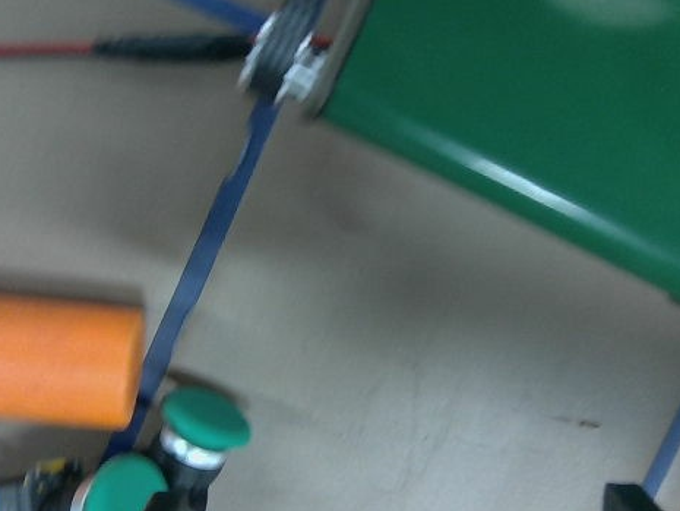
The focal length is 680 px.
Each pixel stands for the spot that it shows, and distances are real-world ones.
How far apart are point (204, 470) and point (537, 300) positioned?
6.48 inches

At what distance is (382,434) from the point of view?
304 millimetres

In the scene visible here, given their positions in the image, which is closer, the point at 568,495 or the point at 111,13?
the point at 111,13

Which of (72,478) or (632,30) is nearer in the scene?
(632,30)

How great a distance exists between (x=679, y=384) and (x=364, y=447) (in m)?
0.154

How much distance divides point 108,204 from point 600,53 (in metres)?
0.193

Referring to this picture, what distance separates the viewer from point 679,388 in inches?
12.73

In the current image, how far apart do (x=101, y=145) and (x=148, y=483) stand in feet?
0.455

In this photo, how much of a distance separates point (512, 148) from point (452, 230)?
72mm

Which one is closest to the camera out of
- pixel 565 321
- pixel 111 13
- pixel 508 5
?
pixel 508 5

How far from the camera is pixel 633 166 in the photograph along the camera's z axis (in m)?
0.233

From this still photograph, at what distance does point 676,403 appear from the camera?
0.324 meters

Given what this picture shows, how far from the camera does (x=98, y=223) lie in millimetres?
276

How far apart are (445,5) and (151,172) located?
5.25 inches

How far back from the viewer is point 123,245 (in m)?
0.278

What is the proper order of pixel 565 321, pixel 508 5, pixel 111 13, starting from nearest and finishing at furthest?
pixel 508 5 < pixel 111 13 < pixel 565 321

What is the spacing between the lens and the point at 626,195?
0.236m

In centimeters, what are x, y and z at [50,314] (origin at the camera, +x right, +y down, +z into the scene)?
(-11.8, 2.4, 27.5)

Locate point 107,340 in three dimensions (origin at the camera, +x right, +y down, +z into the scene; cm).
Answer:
(-9.5, 3.5, 27.5)

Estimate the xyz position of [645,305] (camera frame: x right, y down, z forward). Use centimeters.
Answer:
(14.3, 2.3, 31.5)

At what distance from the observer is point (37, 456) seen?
0.286 m

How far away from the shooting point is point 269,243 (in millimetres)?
287
